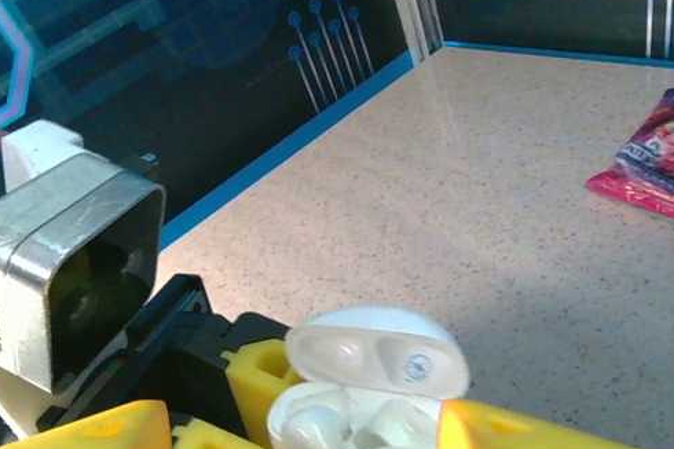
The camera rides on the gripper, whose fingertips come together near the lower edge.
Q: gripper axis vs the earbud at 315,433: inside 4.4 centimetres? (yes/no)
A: yes
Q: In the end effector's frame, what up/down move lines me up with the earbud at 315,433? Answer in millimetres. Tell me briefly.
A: The gripper should go 27 millimetres down.
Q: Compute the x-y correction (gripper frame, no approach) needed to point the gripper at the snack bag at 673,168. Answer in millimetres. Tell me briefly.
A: Shift 284 millimetres to the right and 66 millimetres down.
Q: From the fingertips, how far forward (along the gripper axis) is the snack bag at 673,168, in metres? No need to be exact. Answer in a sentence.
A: The forward offset of the snack bag at 673,168 from the gripper's fingertips along the gripper's axis is 0.32 metres.
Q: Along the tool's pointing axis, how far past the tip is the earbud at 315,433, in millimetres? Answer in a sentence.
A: The remaining forward travel before the fingers are even with the earbud at 315,433 is 24 millimetres.
